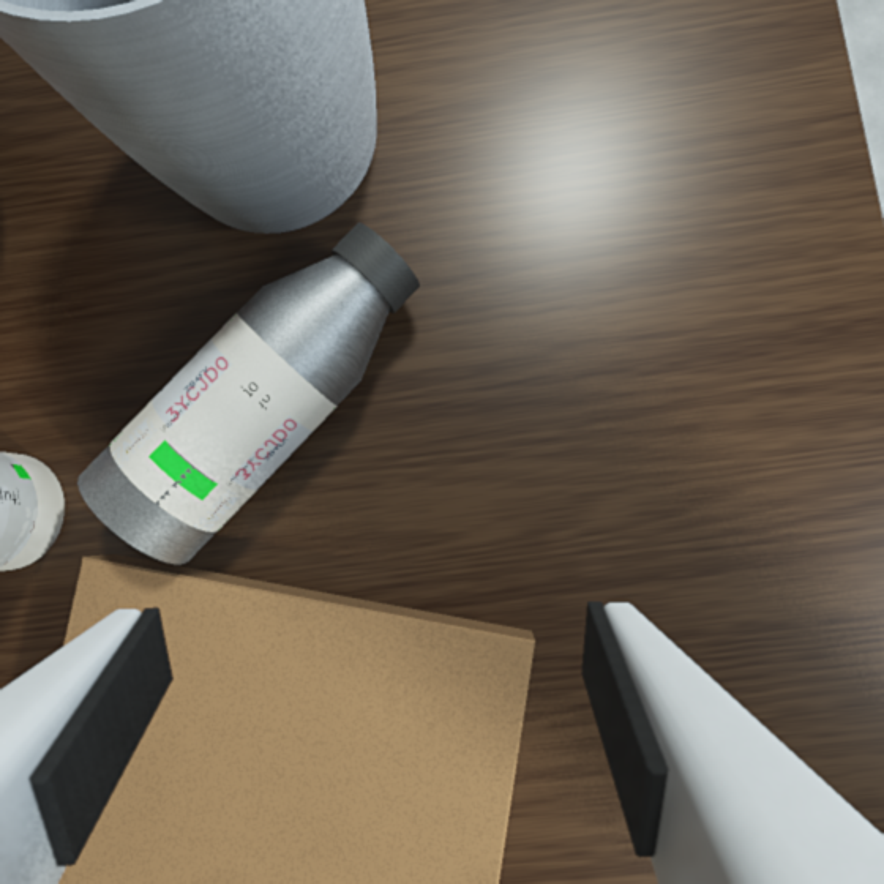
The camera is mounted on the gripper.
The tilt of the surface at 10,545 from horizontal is 90°.
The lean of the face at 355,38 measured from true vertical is 3°.
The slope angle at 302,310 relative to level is 21°.
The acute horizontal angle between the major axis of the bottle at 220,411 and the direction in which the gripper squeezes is 46°.
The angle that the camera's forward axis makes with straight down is 8°.
